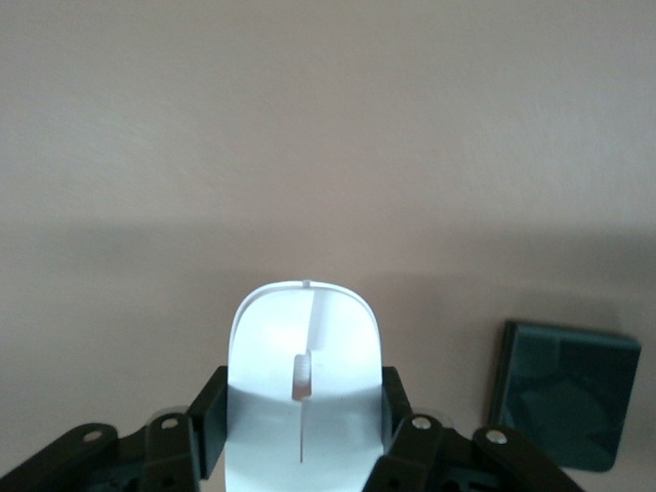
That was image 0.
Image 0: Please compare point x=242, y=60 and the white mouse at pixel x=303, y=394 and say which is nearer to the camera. the white mouse at pixel x=303, y=394
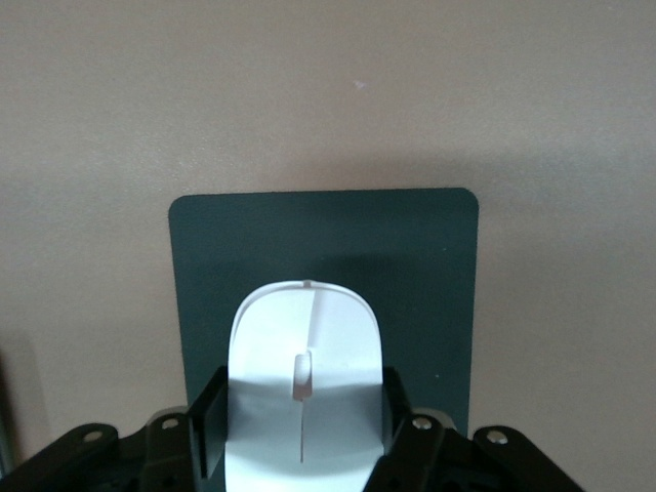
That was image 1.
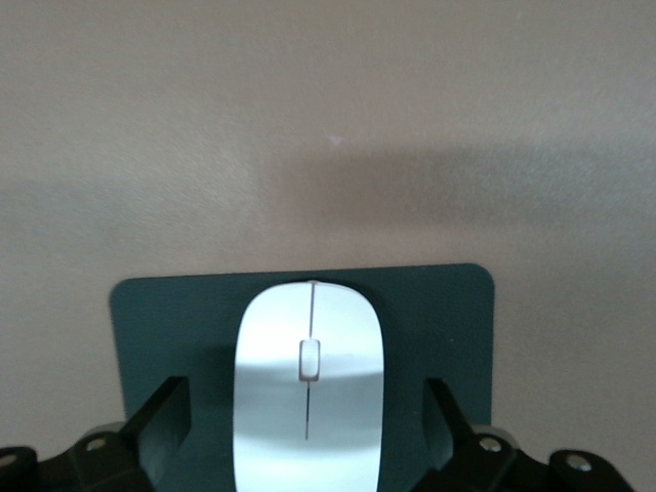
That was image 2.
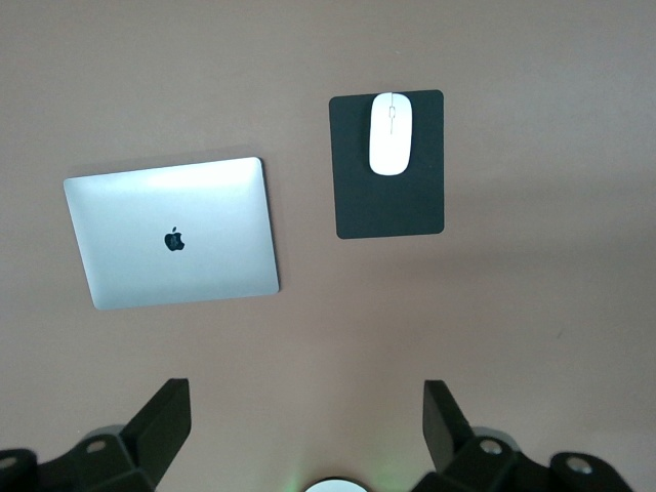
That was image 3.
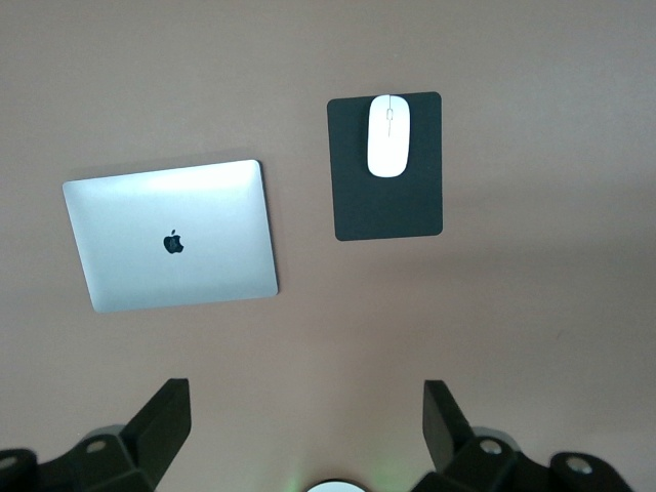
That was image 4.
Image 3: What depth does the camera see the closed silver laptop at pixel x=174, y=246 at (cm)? about 61.7 cm
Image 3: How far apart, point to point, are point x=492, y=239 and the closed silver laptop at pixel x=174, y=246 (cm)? about 49.3 cm
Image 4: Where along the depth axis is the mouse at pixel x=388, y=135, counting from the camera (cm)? about 55.5 cm
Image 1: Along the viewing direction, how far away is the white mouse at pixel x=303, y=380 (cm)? about 13.5 cm
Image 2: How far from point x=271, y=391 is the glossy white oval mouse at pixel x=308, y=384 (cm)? about 1.4 cm
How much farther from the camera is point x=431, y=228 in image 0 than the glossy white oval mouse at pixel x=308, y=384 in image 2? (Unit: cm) 8.8 cm
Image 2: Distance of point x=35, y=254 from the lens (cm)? about 16.8 cm
